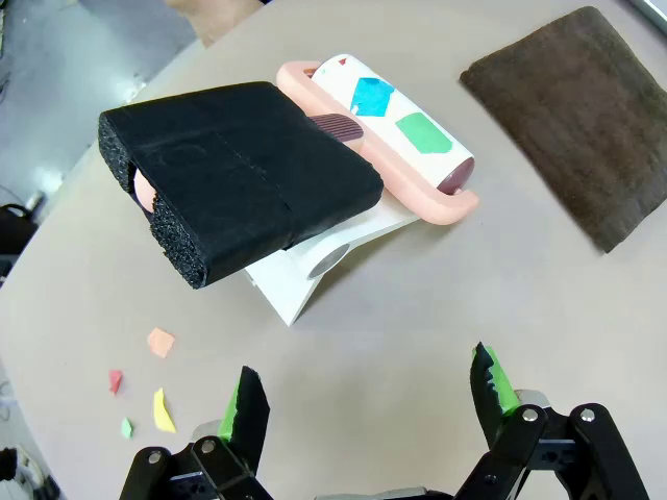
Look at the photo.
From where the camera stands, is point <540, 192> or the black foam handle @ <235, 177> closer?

Pretty sure it's the black foam handle @ <235, 177>.

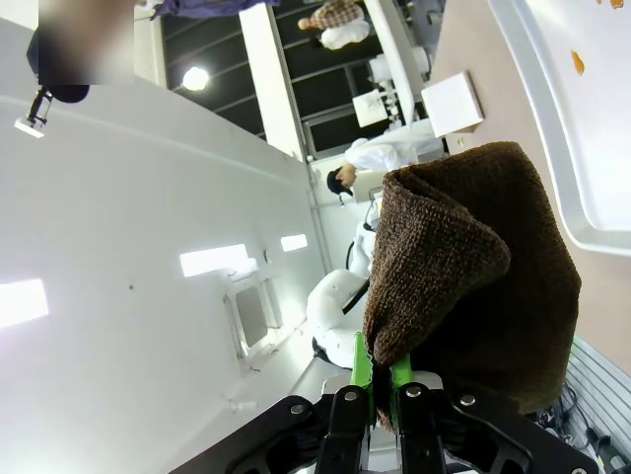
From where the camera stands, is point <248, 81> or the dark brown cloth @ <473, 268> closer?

Pretty sure it's the dark brown cloth @ <473, 268>.

